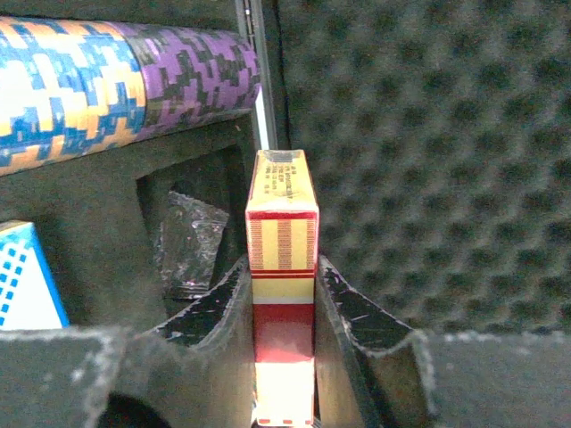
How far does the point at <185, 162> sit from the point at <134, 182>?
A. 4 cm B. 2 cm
A. 4 cm
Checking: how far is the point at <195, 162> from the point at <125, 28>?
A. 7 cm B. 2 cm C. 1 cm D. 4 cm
A. 7 cm
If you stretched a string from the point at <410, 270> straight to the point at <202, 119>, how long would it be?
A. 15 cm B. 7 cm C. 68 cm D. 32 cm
A. 15 cm
